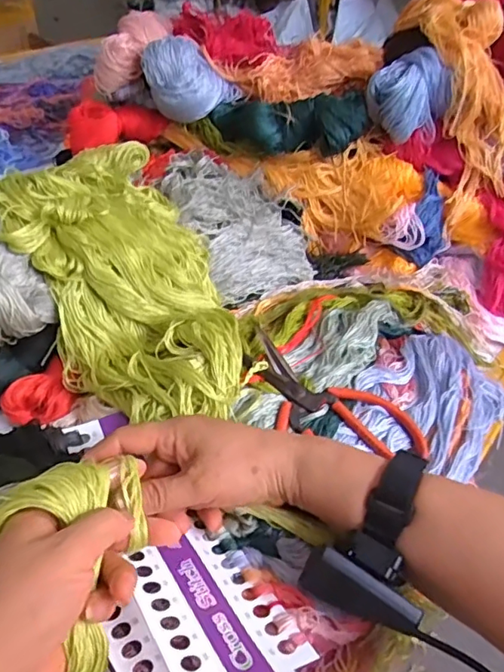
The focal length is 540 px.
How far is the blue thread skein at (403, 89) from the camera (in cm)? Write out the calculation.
Opposite edges: (372, 120), (452, 72)
True size ≈ 11.3 cm
Apparent size = √((452 - 372)² + (120 - 72)²) = 93 px
Depth = focal length · true size / apparent size = 540 · 11.3 / 93 = 65.6 cm
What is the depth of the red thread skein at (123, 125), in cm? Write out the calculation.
Opposite edges: (66, 134), (166, 119)
True size ≈ 13.9 cm
Apparent size = √((166 - 66)² + (134 - 119)²) = 101 px
Depth = focal length · true size / apparent size = 540 · 13.9 / 101 = 74.3 cm
